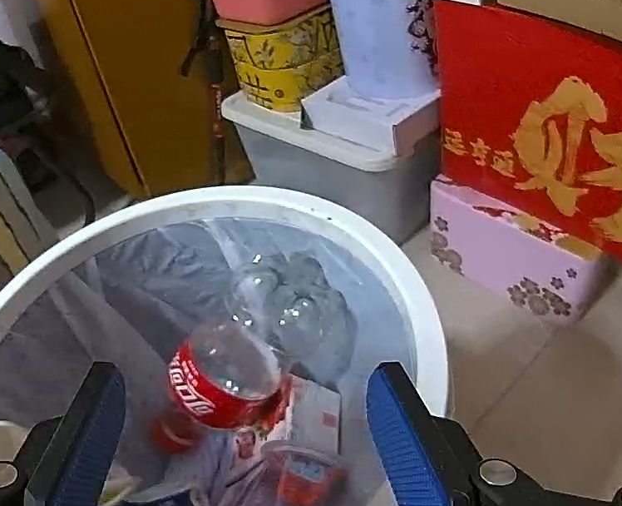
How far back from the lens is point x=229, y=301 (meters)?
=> About 0.323 meters from the camera.
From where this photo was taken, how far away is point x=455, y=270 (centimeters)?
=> Point x=455, y=270 sits about 88.8 centimeters away.
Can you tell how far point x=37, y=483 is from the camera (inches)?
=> That's 2.7 inches.
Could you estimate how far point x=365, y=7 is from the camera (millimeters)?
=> About 702 millimeters.
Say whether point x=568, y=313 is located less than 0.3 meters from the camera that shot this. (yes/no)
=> No
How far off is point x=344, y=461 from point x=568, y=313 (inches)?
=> Approximately 24.4 inches.
